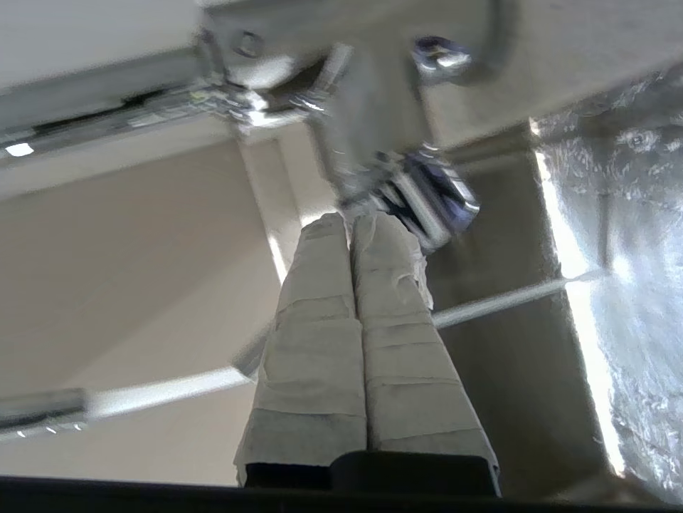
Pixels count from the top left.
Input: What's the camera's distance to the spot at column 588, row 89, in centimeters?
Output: The spot at column 588, row 89 sits about 15.3 centimeters away.
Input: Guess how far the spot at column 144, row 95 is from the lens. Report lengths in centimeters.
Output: It's 14.6 centimeters away.
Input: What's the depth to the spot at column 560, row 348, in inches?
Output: Estimated at 19.9 inches.
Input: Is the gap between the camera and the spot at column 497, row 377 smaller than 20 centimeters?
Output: No.
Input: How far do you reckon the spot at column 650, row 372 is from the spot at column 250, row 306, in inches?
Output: Approximately 16.5 inches.
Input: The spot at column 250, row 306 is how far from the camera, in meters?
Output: Roughly 0.578 meters from the viewpoint.
